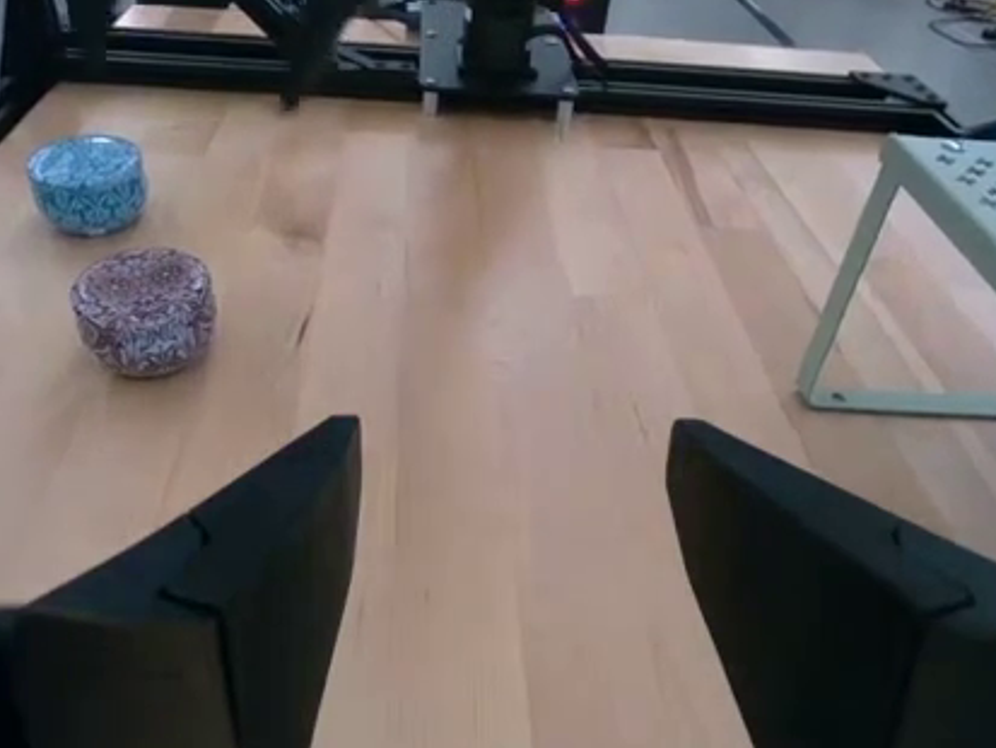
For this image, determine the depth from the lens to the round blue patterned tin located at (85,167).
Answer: It's 44.2 centimeters away.
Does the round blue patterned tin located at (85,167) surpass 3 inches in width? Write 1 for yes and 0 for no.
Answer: 0
